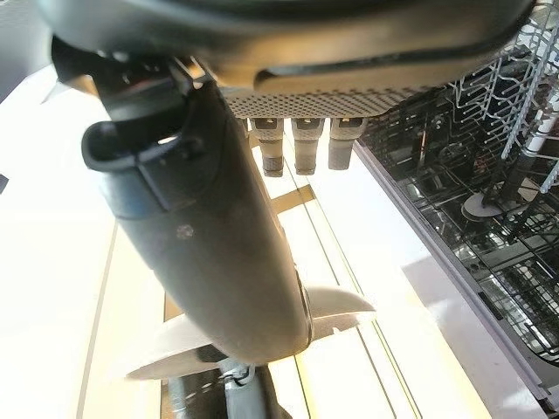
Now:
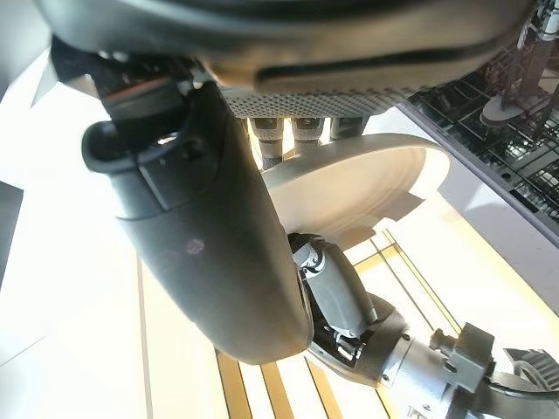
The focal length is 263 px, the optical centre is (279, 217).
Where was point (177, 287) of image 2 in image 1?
on the gripper
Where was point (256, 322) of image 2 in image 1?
on the gripper
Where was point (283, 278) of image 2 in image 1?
on the gripper
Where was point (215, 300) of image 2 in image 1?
on the gripper
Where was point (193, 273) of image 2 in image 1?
on the gripper
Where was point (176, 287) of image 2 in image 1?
on the gripper
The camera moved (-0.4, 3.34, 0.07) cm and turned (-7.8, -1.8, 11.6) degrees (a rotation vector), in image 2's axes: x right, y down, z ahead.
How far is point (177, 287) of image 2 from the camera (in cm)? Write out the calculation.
Same point in image 1: it moves with the camera, so can't triangulate
Estimated depth ~ 6.5 cm
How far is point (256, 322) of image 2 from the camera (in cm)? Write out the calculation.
Same point in image 1: it moves with the camera, so can't triangulate
Estimated depth ~ 7.8 cm
